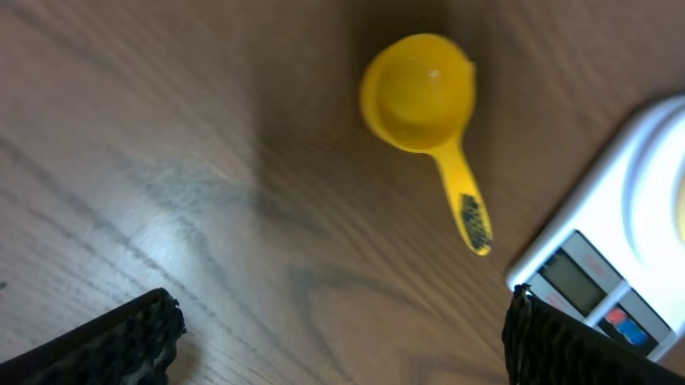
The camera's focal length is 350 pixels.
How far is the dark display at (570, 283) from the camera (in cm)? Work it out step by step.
Actual size ≈ 2.2 cm
Opposite edges: (561, 293), (583, 271)
Size in the image = √((583 − 561)² + (293 − 271)²) = 31 px
Depth = focal length × actual size / size in the image = 350 × 2.2 / 31 = 24.8 cm
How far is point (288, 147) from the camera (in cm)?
21.0
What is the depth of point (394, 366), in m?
0.242
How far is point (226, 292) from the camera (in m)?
0.210
